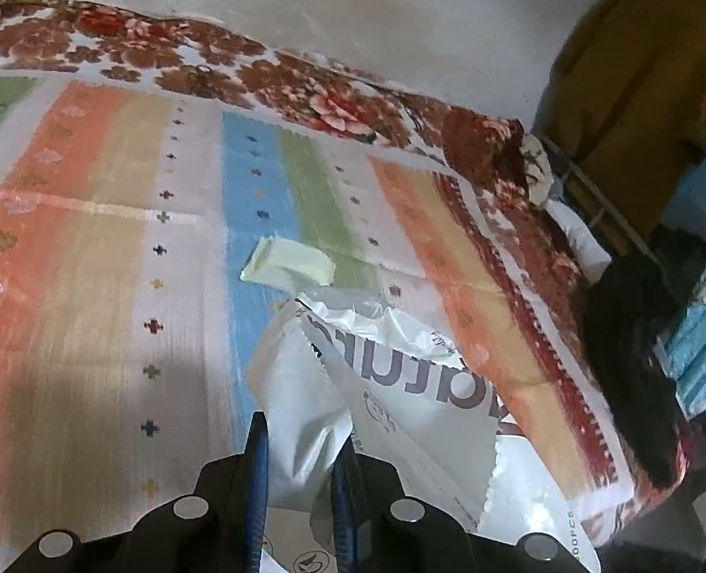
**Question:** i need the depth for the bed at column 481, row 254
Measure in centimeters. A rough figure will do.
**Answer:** The camera is 89 cm from the bed at column 481, row 254.

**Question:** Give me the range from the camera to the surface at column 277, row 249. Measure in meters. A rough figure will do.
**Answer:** That's 0.52 m.

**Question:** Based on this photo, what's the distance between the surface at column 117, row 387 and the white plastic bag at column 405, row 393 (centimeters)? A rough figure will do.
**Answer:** The distance is about 31 cm.

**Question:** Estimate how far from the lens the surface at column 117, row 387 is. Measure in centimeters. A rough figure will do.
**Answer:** 34 cm from the camera.

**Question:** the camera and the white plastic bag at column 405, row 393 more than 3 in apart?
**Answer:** yep

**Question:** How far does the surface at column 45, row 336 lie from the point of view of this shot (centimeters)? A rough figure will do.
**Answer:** Somewhere near 33 cm.

